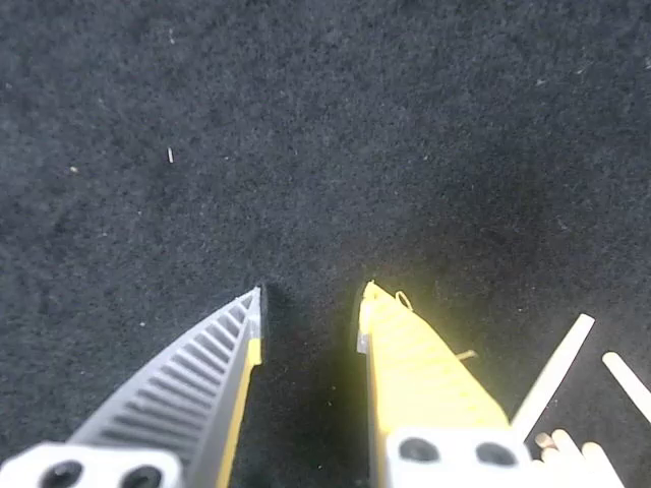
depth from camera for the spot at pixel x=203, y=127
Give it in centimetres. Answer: 11.4 centimeters.
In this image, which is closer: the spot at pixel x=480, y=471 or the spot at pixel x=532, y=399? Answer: The spot at pixel x=480, y=471.
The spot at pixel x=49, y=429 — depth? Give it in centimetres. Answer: 12.1 centimeters.
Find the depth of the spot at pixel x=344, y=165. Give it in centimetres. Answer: 12.1 centimeters.
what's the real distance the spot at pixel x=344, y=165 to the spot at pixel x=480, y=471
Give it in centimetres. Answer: 7.7 centimeters.
